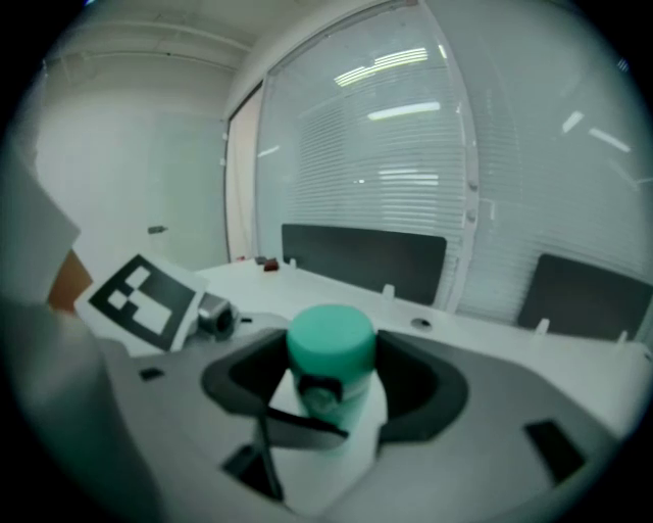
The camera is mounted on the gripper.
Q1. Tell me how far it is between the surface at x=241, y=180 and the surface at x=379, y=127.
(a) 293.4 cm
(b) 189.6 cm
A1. (b)

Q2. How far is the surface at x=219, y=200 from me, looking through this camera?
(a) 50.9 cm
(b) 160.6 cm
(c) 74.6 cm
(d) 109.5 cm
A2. (b)

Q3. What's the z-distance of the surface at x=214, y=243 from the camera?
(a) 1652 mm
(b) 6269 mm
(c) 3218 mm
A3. (a)

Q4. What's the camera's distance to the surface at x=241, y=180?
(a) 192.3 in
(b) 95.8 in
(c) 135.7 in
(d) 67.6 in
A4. (d)

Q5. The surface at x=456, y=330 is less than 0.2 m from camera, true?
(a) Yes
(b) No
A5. (b)

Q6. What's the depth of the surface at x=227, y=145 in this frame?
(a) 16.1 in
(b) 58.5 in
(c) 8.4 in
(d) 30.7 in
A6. (b)

